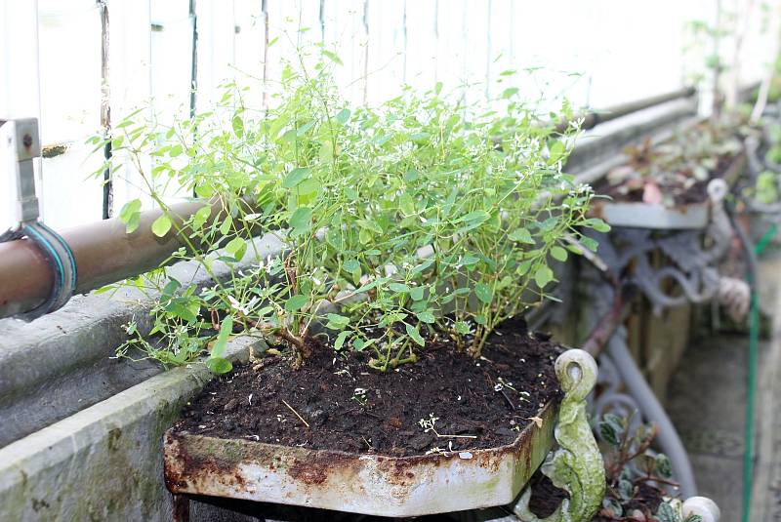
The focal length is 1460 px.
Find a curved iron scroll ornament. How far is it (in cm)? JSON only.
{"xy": [681, 259], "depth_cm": 277.5}
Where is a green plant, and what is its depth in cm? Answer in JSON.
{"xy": [354, 218], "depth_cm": 134.7}
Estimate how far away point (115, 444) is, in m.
1.247
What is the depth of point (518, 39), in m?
2.602
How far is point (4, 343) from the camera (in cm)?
125.0
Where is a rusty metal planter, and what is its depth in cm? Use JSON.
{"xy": [356, 473], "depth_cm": 124.3}
